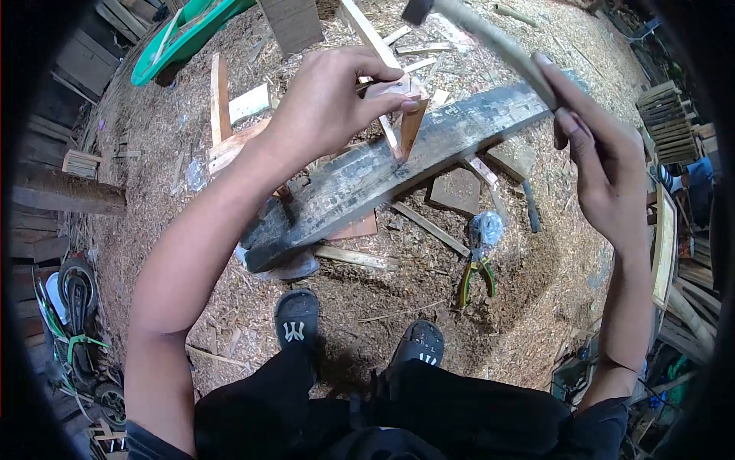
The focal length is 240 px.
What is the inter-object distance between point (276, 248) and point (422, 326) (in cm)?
38.2

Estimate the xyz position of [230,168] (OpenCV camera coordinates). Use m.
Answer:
(-0.112, -0.055, 0.157)

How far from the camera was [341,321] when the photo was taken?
549 millimetres

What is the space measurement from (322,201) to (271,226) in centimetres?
12.0

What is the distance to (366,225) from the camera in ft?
1.696

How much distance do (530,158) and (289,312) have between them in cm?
72.5

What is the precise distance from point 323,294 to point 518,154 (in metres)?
0.609

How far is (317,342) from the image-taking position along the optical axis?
0.527 metres

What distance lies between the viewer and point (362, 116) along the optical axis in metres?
0.174

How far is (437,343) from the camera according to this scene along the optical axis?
0.525 m

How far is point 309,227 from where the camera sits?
44.3cm

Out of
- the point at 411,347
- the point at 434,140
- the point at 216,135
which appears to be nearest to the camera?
the point at 216,135

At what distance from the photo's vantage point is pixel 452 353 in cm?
55.7

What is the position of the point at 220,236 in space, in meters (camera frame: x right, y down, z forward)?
(-0.120, -0.001, 0.160)

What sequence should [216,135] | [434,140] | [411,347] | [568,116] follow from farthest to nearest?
[411,347]
[434,140]
[216,135]
[568,116]

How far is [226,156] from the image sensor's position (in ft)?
0.672

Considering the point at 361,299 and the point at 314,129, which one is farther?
the point at 361,299

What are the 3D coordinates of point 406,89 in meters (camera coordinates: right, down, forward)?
(0.035, -0.144, 0.196)

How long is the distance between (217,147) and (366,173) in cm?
28.8

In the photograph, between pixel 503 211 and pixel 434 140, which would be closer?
pixel 434 140

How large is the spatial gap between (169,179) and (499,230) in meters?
0.980

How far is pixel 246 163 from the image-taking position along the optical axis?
0.154 metres

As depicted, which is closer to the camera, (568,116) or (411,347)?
(568,116)
